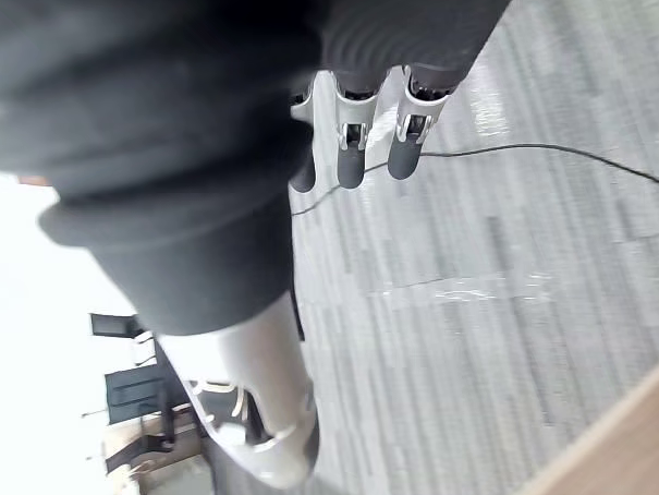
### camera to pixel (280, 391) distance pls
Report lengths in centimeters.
7.3 cm

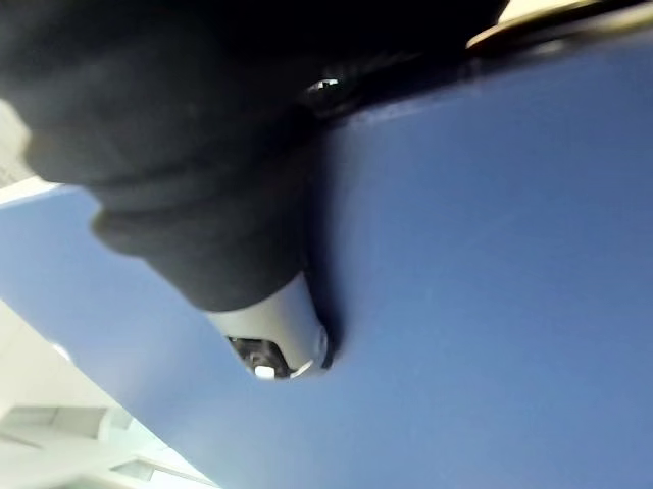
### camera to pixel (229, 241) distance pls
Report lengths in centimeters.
6.9 cm

